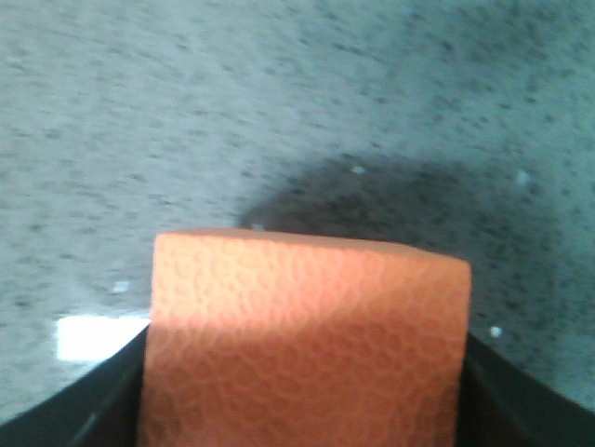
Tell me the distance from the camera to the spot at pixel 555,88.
15.0 centimetres

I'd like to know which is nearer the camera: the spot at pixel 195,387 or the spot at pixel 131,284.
the spot at pixel 195,387

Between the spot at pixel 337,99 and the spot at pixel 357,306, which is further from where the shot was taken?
the spot at pixel 337,99

